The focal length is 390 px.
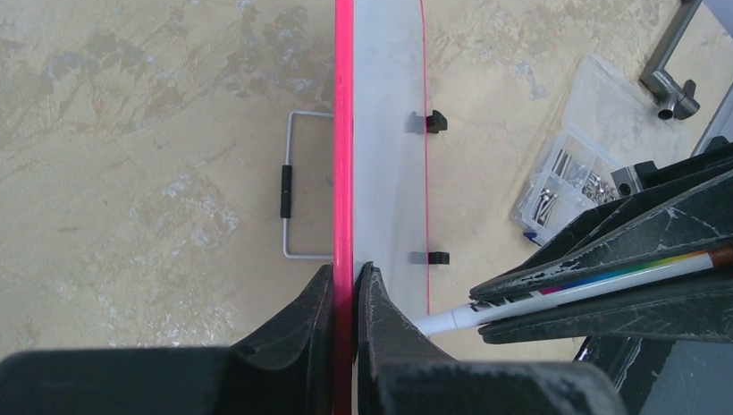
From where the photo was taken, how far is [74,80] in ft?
1.160

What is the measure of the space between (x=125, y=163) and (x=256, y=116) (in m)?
0.128

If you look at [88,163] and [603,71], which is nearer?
[88,163]

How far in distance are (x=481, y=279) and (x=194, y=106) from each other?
36.0 centimetres

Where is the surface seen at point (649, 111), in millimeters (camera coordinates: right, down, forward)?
(409, -139, 545)

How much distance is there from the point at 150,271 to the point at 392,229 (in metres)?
0.268

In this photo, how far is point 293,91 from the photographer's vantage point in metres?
0.408

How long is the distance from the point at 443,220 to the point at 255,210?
0.680 ft

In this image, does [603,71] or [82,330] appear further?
[603,71]

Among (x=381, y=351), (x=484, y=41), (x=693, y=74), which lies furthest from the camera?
(x=693, y=74)

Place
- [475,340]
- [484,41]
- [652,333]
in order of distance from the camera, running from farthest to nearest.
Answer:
[484,41] > [475,340] > [652,333]

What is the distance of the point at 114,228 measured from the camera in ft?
1.147

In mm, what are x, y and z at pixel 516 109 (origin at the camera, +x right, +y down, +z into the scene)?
(189, -124, 483)

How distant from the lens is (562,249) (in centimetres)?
16.9

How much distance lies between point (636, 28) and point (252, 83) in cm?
55.4

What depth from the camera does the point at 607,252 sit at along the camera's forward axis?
0.131 m

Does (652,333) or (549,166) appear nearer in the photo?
(652,333)

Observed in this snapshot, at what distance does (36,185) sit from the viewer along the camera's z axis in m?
0.337

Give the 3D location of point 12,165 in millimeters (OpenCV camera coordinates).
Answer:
(-308, -36, 334)

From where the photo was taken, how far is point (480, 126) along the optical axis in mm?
466

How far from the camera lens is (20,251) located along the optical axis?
32.9 cm

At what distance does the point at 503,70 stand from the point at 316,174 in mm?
277

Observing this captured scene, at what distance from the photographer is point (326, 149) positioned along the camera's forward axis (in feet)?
1.346
